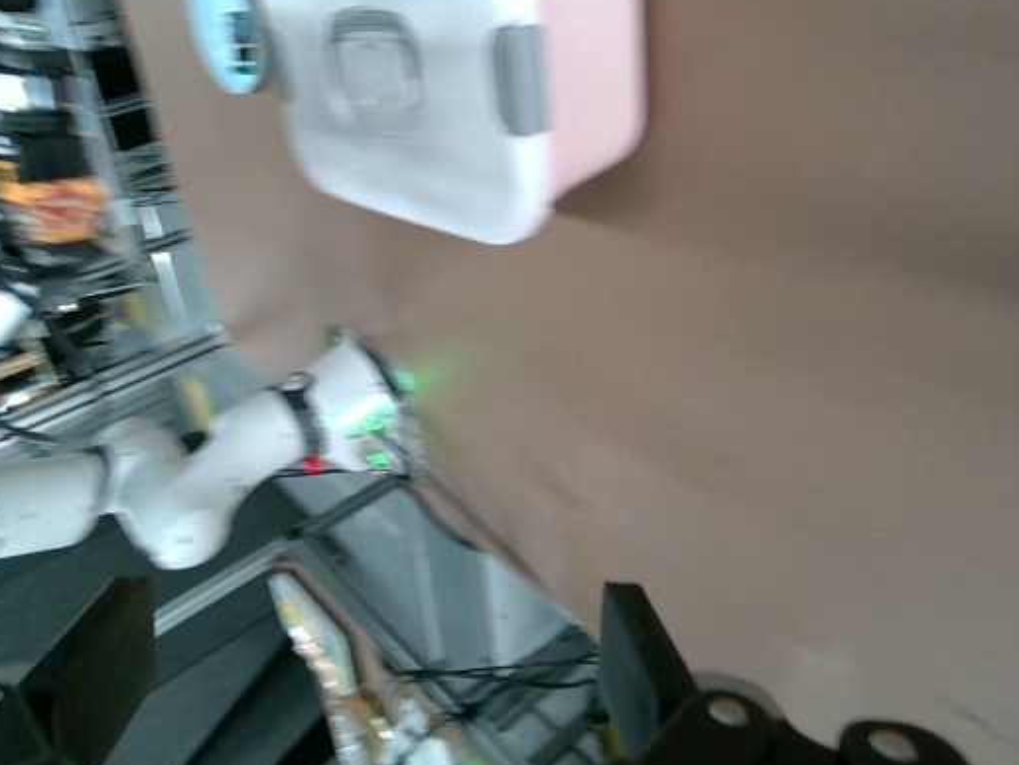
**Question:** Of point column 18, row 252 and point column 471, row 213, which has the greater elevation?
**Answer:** point column 18, row 252

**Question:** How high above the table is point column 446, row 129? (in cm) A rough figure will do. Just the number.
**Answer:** 15

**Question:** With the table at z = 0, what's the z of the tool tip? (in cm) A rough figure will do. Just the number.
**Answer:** 43

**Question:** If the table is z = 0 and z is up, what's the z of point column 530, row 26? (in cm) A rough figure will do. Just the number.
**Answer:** 15

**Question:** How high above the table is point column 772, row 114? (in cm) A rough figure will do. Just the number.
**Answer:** 0

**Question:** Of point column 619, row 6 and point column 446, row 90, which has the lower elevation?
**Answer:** point column 619, row 6

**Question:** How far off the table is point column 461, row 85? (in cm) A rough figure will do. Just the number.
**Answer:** 15

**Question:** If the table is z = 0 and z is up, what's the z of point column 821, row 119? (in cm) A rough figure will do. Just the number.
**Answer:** 0

